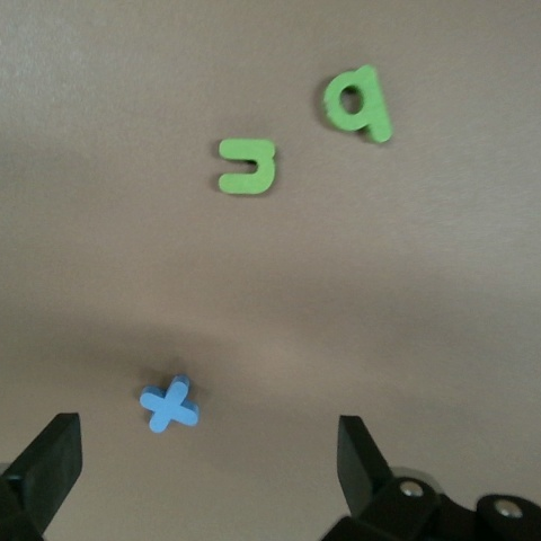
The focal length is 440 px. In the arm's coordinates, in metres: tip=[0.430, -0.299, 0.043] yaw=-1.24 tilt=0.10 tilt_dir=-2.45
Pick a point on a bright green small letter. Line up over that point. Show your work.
Bright green small letter: at (372, 117)
Where the gripper would land: (212, 381)
Error right in the image ≈ 0.073 m
Error up in the image ≈ 0.122 m
Image right, in the arm's axes = (cos(yaw), sin(yaw)) = (cos(-1.24), sin(-1.24)) = (0.325, -0.946)
Image up, in the arm's axes = (-sin(yaw), cos(yaw)) = (0.946, 0.325)
Move = error right · image right + error up · image up = 0.073 · (0.325, -0.946) + 0.122 · (0.946, 0.325) = (0.139, -0.029) m
Goal = tip + move = (0.430, -0.299) + (0.139, -0.029) = (0.569, -0.328) m
Distance to move = √(0.139² + (-0.029)²) = 0.142 m
Lined up before moving (within 0.02 m)? 0.142 ≥ 0.02, so no
